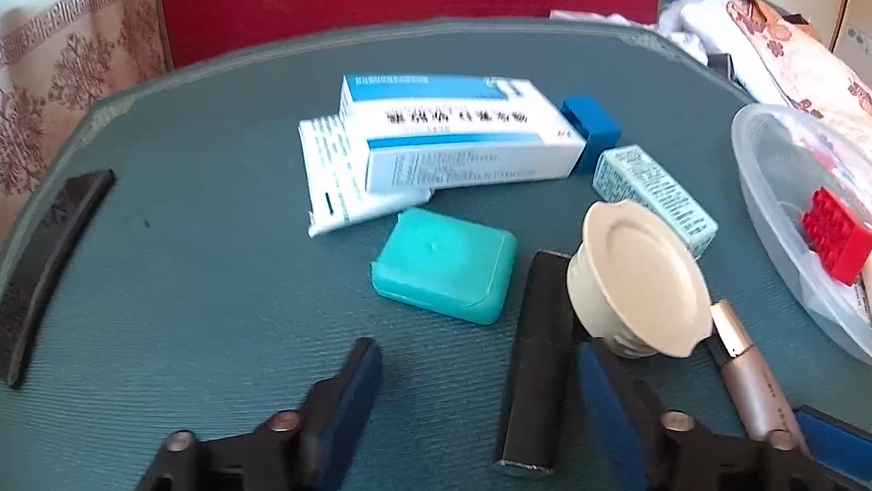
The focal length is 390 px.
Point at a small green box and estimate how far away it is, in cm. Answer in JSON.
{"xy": [656, 191], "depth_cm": 16.4}
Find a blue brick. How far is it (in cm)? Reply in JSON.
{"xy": [591, 126], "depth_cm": 18.2}
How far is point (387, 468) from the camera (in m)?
0.10
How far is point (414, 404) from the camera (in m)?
0.12
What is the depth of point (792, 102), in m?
0.95
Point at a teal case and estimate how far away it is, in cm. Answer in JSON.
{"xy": [447, 263], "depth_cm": 13.9}
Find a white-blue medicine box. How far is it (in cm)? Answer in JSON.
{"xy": [459, 135], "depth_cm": 15.8}
